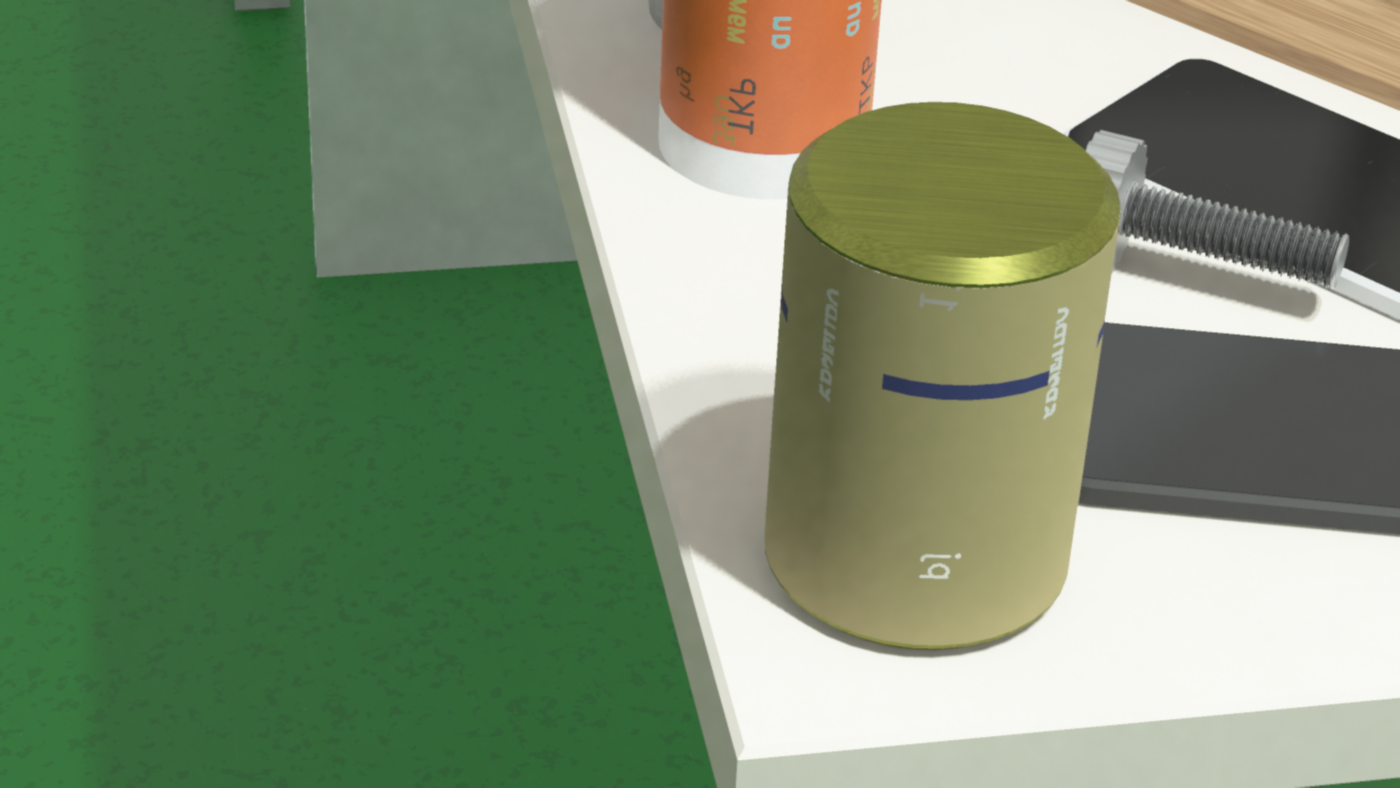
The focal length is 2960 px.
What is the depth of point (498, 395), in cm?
229.2
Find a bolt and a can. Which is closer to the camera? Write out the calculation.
Bolt: at (1212, 222), depth ≈ 80.7 cm
Can: at (936, 371), depth ≈ 64.2 cm
Compare the depths: 64.2 < 80.7
Closer to the camera: can
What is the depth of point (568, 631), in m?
2.068
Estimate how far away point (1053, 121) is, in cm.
89.5
